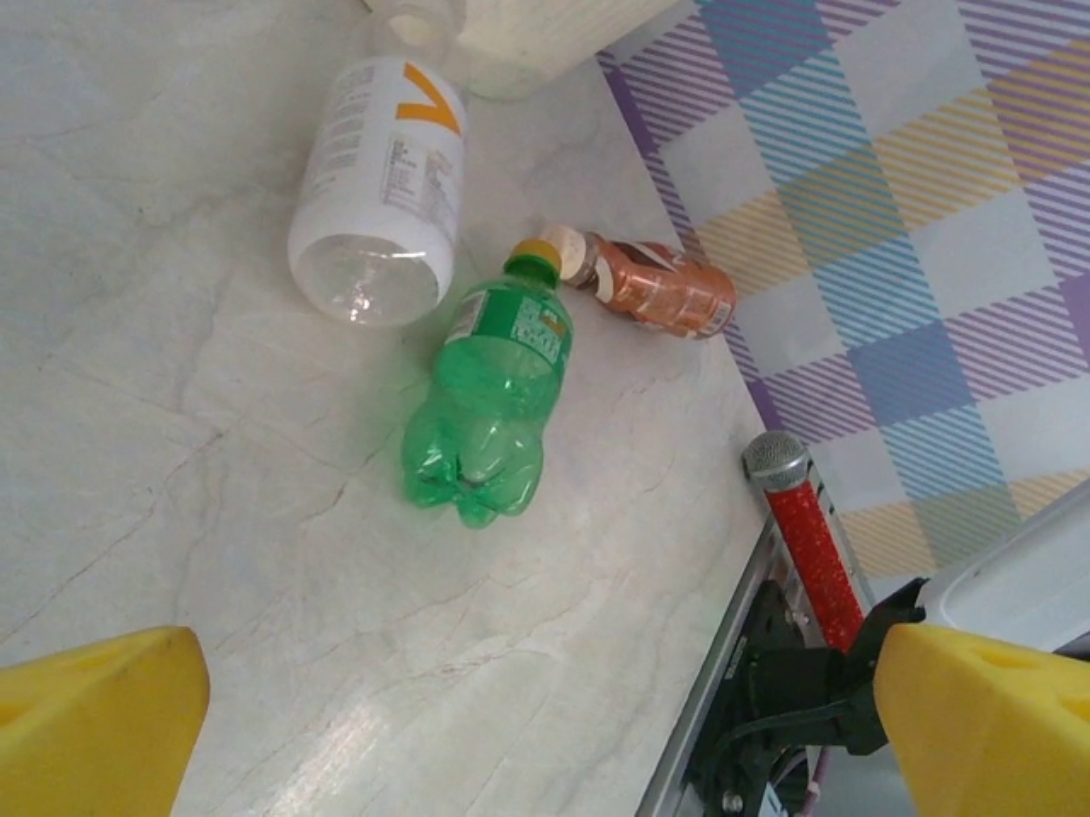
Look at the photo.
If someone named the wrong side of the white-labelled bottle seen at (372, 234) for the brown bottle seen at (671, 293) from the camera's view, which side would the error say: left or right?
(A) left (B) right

(A)

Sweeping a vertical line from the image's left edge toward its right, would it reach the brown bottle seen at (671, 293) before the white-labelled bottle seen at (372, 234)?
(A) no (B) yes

(A)

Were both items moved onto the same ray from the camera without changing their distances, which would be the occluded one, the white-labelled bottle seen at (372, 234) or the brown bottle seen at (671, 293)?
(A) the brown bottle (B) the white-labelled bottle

(A)

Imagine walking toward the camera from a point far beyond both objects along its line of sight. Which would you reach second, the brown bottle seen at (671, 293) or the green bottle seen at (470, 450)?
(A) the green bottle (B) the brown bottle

(A)

